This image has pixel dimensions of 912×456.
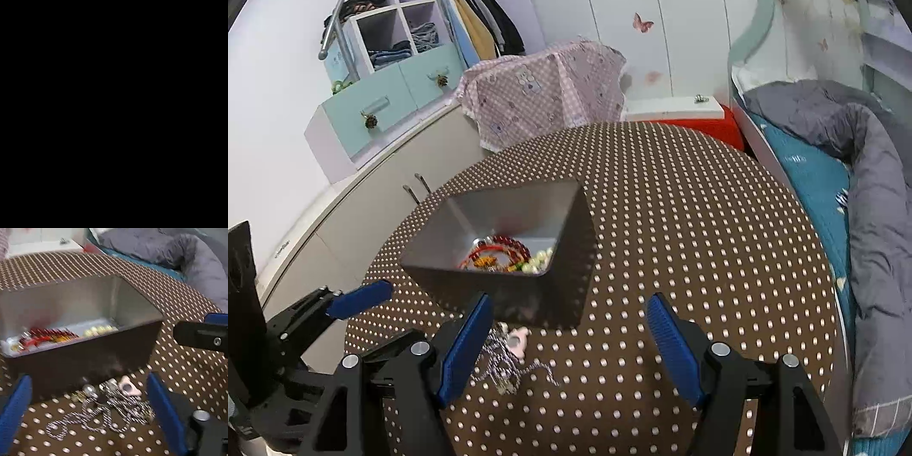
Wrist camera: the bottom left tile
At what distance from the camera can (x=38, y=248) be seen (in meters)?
1.321

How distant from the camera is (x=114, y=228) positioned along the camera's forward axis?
1.400 m

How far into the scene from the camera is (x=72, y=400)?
0.181m

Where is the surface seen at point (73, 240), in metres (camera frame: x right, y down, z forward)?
(-0.335, -0.864, 1.579)

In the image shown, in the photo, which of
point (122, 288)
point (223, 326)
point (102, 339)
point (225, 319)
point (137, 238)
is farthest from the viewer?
point (137, 238)

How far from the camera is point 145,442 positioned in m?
0.160

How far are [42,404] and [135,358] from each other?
97 mm

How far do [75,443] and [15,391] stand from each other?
0.088m

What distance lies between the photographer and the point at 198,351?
0.256 metres

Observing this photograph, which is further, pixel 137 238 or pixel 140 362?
pixel 137 238

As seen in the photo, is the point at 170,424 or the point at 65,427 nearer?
the point at 170,424

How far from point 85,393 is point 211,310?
10.96 inches

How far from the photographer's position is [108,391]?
19.1cm

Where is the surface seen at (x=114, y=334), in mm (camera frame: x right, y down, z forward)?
(0, -6, 158)

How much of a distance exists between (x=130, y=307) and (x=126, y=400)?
104mm

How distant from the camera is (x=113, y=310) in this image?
268mm

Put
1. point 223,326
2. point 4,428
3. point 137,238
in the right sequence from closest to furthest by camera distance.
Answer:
point 4,428 → point 223,326 → point 137,238

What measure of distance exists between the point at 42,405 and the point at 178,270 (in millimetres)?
1239

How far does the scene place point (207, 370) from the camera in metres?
0.233

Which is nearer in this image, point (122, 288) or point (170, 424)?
point (170, 424)

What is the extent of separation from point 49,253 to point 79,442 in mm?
416

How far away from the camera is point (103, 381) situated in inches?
7.76

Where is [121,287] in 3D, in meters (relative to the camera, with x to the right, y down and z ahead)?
(0.010, -0.064, 0.237)
